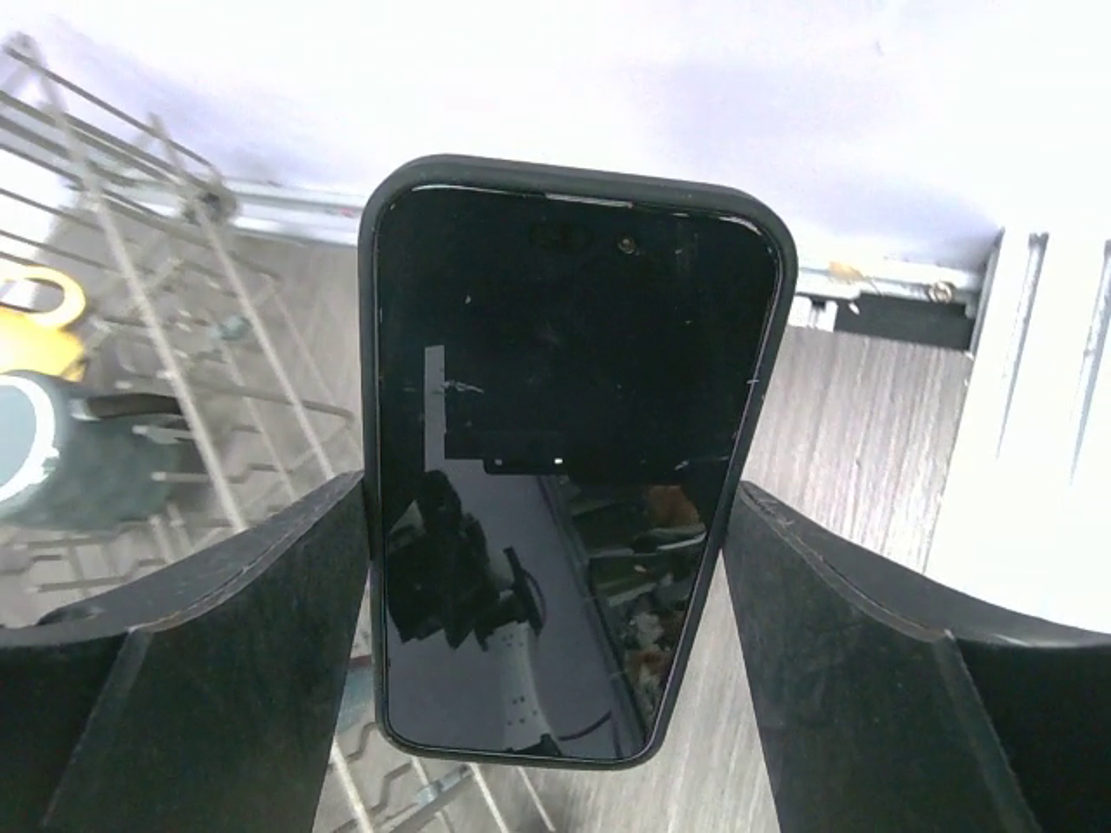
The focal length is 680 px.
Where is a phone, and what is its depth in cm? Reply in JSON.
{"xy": [573, 400], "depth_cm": 12.7}
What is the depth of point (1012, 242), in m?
0.320
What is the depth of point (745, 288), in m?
0.116
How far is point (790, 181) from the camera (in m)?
0.315
